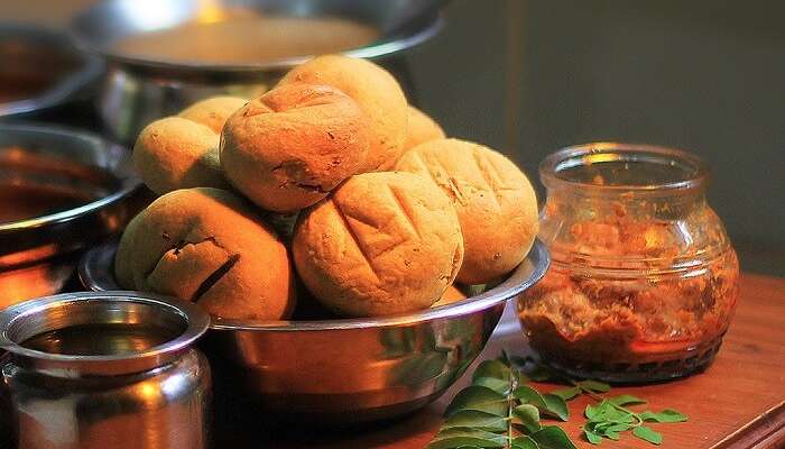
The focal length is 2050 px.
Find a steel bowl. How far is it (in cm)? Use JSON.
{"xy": [341, 353], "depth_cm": 76.8}
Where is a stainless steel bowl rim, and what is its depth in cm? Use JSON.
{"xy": [391, 320], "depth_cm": 76.3}
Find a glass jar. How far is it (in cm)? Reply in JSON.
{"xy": [630, 266], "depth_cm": 86.5}
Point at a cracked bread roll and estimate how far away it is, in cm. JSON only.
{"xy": [209, 256], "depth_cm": 76.6}
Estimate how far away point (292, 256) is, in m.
0.782
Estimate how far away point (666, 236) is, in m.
0.873
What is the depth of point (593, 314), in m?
0.861
